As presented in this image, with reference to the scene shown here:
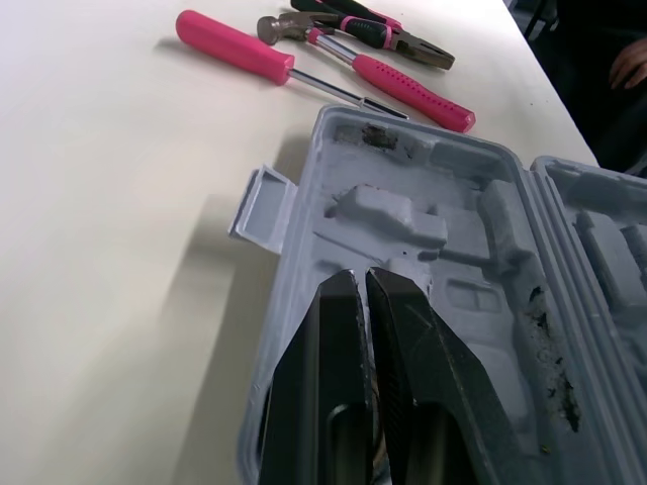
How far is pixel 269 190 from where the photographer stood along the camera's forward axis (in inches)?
6.62

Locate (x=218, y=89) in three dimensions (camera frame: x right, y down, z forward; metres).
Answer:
(-0.067, -0.097, 0.248)

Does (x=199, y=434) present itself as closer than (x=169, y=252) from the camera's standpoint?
Yes

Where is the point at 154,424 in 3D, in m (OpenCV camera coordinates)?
(-0.052, 0.054, 0.119)

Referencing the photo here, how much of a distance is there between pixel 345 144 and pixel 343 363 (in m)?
0.178

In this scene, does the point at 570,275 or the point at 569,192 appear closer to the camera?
the point at 570,275

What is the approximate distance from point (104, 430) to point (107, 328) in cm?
3.4

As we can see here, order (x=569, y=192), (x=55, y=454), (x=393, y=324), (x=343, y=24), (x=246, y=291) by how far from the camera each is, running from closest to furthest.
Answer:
(x=393, y=324) → (x=55, y=454) → (x=246, y=291) → (x=569, y=192) → (x=343, y=24)

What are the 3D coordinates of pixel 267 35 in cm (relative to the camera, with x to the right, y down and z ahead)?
(-4.5, -15.9, 30.2)

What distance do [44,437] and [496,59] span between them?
426 millimetres

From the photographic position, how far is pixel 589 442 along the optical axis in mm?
132

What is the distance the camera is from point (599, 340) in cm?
15.6

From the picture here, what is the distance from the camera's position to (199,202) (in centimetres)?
18.1

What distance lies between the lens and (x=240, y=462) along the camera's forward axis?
10.3 cm

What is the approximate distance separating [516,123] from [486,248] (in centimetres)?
16.2

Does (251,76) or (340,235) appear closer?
(340,235)

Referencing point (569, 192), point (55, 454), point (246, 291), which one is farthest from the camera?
point (569, 192)

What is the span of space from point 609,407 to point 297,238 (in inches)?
4.99

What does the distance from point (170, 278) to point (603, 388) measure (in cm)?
16.4

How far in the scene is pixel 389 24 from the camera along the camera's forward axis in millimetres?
346

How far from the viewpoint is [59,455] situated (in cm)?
11.0

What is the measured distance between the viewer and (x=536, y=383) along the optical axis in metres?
0.148

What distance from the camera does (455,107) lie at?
27.3 centimetres
